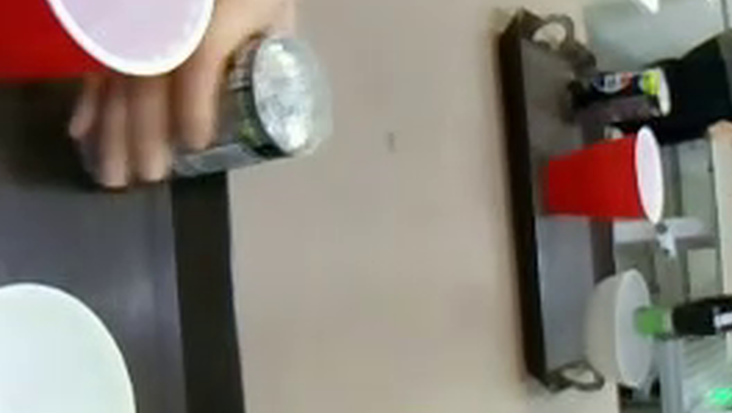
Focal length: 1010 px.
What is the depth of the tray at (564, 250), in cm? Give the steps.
Physical size ≈ 41.8 cm
Edges: (543, 19), (575, 386)
Size in the image = √((575 − 543)² + (386 − 19)²) = 368 px
Depth = focal length × physical size ÷ size in the image = 1010 × 41.8 ÷ 368 = 114.7 cm
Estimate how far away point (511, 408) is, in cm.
103.4
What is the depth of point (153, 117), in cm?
44.9
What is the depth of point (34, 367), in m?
0.382
